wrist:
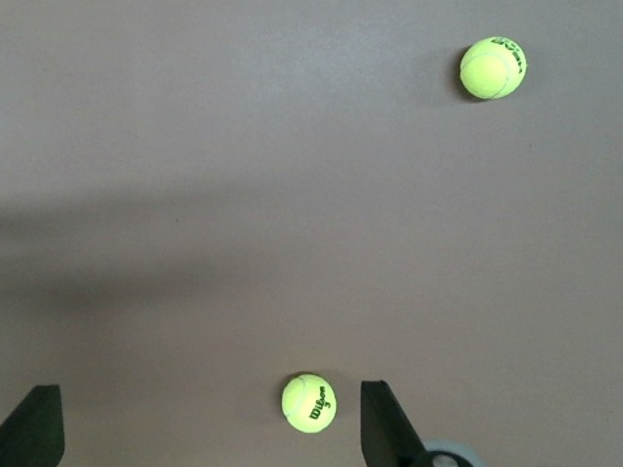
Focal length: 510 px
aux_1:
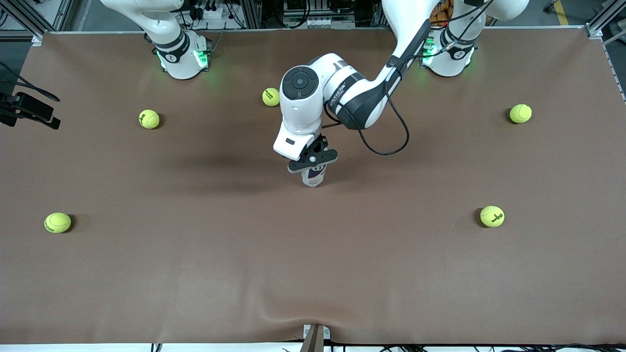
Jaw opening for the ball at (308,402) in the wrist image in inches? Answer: 2.7 inches
